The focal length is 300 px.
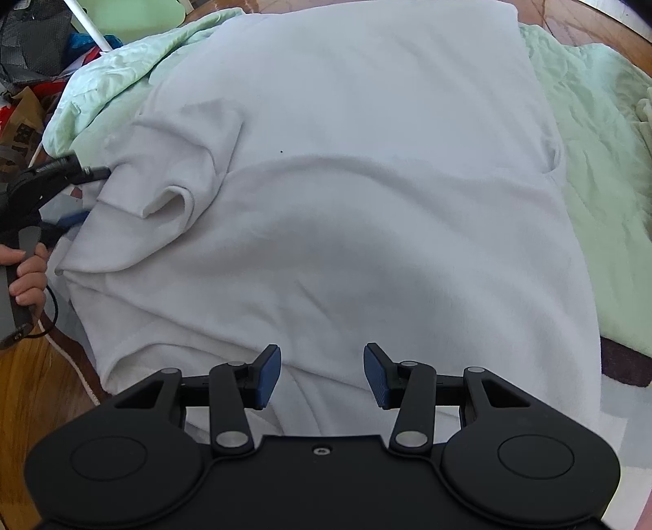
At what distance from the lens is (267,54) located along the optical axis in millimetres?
311

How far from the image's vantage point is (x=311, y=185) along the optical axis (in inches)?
8.27

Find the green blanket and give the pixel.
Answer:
[603, 196]

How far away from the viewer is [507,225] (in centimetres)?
18.7

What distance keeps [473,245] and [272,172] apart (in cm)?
15.8

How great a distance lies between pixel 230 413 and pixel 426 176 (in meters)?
0.208

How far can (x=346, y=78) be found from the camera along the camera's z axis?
26.0 centimetres

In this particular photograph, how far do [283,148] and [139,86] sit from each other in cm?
38.2

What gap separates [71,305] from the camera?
10.12 inches

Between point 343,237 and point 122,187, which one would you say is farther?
point 122,187

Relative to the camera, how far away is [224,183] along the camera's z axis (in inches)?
8.90

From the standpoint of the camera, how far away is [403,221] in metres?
0.195

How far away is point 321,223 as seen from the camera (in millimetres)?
196

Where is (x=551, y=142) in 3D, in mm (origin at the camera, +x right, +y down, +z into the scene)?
(212, -126, 192)

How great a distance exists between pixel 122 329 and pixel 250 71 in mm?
322

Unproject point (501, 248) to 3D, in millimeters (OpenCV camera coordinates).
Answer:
(128, -22, 184)
